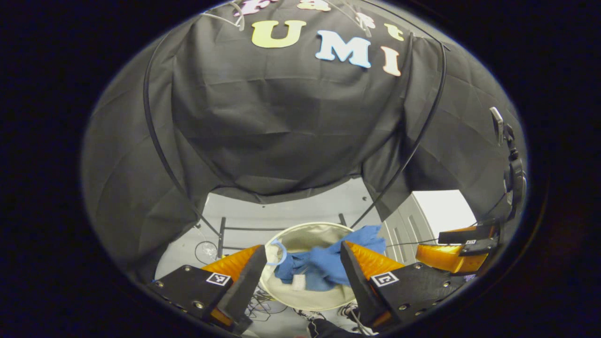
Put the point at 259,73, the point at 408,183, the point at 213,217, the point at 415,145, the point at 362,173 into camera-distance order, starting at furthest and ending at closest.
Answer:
the point at 362,173, the point at 408,183, the point at 213,217, the point at 259,73, the point at 415,145

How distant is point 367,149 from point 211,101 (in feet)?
3.853

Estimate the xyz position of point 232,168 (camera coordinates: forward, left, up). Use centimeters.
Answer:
(95.1, 46.3, 0.3)

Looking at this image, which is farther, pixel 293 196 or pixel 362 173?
pixel 362 173

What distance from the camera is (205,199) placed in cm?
89.5

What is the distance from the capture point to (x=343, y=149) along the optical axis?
1.039 meters

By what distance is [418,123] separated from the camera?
0.823 meters

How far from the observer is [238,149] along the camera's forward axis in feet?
2.897

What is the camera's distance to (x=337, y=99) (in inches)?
31.66

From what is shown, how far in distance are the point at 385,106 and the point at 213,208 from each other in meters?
1.495

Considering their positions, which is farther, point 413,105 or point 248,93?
point 413,105

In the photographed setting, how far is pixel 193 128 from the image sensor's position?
0.730 m

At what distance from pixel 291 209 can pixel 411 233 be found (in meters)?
0.758

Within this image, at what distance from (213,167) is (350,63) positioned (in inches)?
47.95

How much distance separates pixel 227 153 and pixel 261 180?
1.026ft

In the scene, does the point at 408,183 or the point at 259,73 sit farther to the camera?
the point at 408,183

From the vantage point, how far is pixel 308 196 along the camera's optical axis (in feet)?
3.609

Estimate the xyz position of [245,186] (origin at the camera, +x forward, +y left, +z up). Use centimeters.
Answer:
(100.5, 39.4, -13.8)

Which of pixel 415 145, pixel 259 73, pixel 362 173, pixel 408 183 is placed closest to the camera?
pixel 415 145

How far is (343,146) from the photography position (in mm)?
1020

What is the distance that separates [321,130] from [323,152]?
17.6 centimetres

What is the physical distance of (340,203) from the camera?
1097 mm

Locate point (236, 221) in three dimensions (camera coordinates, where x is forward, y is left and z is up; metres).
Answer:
(0.823, 0.400, -0.375)
